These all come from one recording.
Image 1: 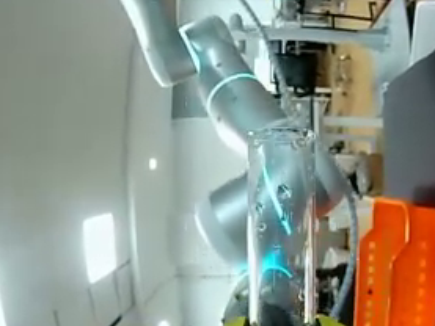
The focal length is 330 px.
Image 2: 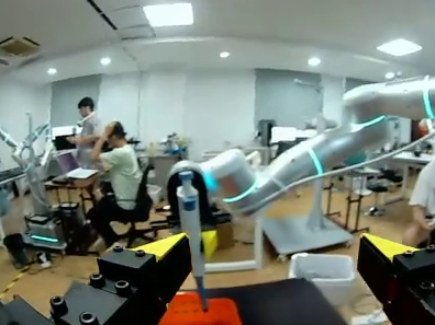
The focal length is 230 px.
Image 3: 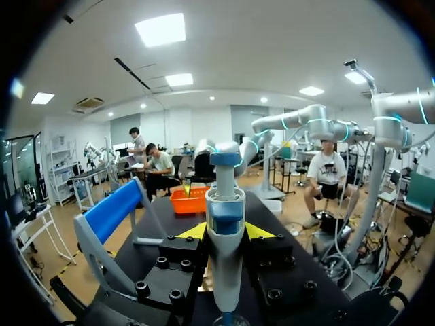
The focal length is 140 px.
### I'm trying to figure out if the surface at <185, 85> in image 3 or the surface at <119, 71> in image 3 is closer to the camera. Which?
the surface at <119, 71> in image 3

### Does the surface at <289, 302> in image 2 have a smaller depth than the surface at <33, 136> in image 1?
yes

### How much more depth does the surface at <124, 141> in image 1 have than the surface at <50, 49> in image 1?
~5.2 feet

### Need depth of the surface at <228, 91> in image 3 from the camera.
~12.4 feet

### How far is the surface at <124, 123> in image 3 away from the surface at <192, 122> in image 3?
~10.0 feet

